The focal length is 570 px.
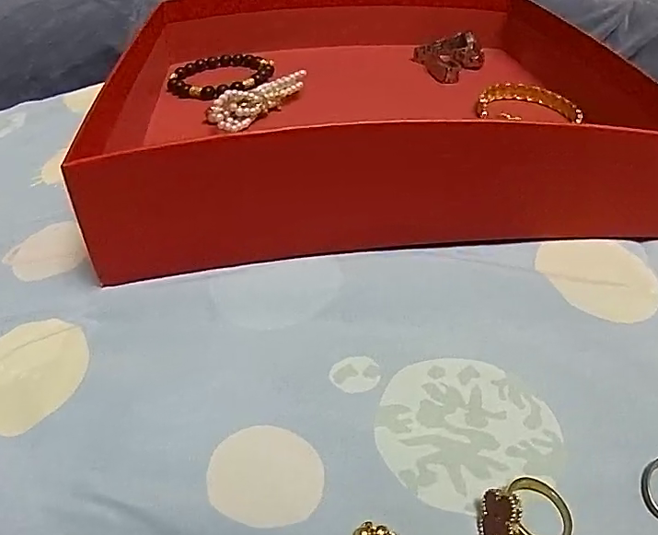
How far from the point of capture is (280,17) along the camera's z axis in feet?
1.19

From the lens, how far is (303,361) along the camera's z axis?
163 millimetres

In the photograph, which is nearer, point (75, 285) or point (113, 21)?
point (75, 285)

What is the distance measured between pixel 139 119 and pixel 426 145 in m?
0.16

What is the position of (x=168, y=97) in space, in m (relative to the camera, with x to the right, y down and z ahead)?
(-0.095, -0.105, 0.323)

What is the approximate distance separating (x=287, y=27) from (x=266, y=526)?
33.4 cm

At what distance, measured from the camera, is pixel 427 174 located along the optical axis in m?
0.18

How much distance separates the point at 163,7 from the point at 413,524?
0.35 metres

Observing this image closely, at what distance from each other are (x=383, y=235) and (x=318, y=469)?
0.09m

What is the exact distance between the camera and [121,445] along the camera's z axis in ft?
0.47

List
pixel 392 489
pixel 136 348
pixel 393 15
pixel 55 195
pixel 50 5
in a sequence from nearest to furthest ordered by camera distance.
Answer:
1. pixel 392 489
2. pixel 136 348
3. pixel 55 195
4. pixel 393 15
5. pixel 50 5

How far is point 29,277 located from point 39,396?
0.206 ft

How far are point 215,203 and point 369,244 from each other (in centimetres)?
5.5

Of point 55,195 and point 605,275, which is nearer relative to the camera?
point 605,275

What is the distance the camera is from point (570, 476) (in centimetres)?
13.2

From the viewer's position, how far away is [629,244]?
0.21m

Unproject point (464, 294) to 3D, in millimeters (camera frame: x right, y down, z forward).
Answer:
(44, 8, 184)

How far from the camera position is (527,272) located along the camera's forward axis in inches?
7.63

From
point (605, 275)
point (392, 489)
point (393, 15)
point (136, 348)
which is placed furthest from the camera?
point (393, 15)

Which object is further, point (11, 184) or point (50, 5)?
point (50, 5)

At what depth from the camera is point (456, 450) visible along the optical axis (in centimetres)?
13.9

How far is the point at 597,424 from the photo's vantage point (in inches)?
5.67

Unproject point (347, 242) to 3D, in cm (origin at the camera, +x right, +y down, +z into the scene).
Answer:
(0.6, -0.9, 19.7)
